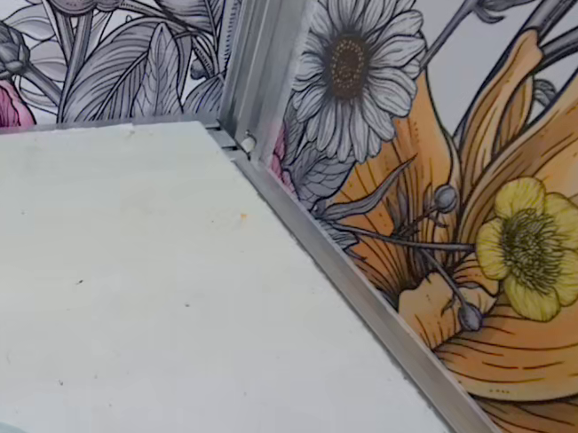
Query: Which of the surface at (563, 52) or the surface at (349, 191) is the shorter distance from the camera? Reply in plain English.
Result: The surface at (563, 52) is nearer the lens.
Query: Camera distance of the surface at (64, 305), in centimetres? No need to be exact. Reply in plain English.
Result: Somewhere near 28 centimeters.
Query: Is the surface at (462, 106) nearer the camera than the surface at (46, 421), or is it the reverse? Reply in plain English.
Result: Closer: the surface at (46, 421)
Query: Is it the case that the surface at (20, 421) is closer to the camera than the surface at (254, 380)? Answer yes or no.
Result: yes
